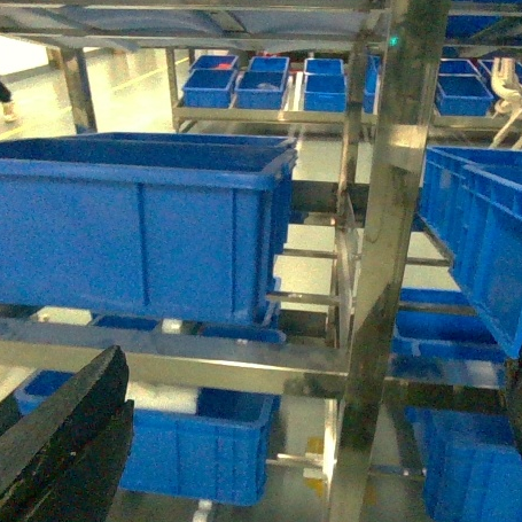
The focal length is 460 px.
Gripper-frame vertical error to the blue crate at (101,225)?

14.9 cm down

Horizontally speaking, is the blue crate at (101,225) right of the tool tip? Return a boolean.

false

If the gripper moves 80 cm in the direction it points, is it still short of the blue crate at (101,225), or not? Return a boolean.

false

